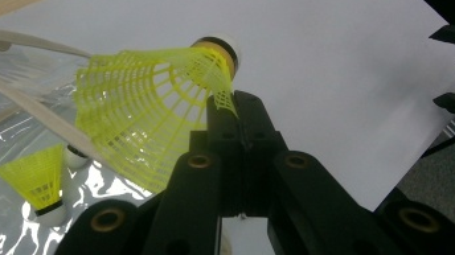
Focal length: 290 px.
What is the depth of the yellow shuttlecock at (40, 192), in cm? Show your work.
Actual size ≈ 7.6 cm
Endpoints: (27, 156), (52, 225)
Size in the image = √((52 - 27)² + (225 - 156)²) = 73 px
Depth = focal length × actual size / size in the image = 290 × 7.6 / 73 = 30.2 cm
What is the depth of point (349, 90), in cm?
43.8
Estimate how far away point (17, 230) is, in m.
0.300
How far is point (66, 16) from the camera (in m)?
0.394
